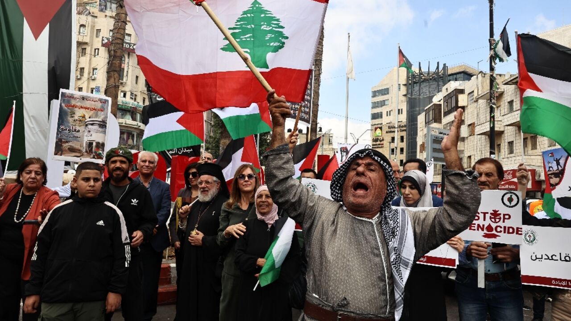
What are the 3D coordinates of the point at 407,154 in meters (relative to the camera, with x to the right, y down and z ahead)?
(20.28, -1.00, 71.25)

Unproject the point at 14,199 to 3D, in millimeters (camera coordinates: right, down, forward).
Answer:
(-2676, 382, 4254)

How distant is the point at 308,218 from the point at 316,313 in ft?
1.69

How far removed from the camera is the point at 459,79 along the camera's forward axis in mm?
75875

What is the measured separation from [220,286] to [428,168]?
31.2 feet

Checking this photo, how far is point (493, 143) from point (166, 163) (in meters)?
11.4

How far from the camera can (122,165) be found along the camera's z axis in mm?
4633

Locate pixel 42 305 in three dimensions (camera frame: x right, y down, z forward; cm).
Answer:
(-199, 119, 352)

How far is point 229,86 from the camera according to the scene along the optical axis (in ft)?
13.7

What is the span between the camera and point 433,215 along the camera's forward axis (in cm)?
243

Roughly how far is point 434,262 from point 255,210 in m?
1.81

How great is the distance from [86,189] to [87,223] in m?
0.29

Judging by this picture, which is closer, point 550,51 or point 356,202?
point 356,202

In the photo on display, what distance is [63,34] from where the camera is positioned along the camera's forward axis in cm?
526

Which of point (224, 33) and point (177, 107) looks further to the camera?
point (177, 107)

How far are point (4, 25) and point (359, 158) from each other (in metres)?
4.55

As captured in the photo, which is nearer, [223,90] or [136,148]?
[223,90]

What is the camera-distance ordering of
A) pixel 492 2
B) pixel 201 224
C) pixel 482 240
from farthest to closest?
1. pixel 492 2
2. pixel 201 224
3. pixel 482 240

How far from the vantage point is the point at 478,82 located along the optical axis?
37531mm

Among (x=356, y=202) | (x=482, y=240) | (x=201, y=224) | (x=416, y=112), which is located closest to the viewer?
(x=356, y=202)

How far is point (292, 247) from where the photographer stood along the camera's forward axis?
3.89 meters

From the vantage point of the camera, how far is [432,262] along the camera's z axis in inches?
144

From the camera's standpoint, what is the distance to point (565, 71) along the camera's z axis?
15.1ft
